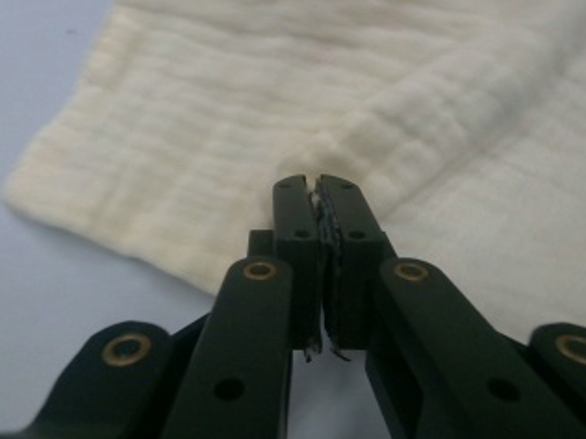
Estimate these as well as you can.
Which is at less depth: the point at (423, 288) or the point at (362, 54)? Tell me briefly.
Going with the point at (423, 288).
What's the distance from my viewpoint to the point at (136, 106)? Roughly is fine. Tell me briefly.
The depth is 142mm.
Give the depth of the point at (0, 299) relative to the camera. Roughly is fine. Tell me briefly.
About 122mm.
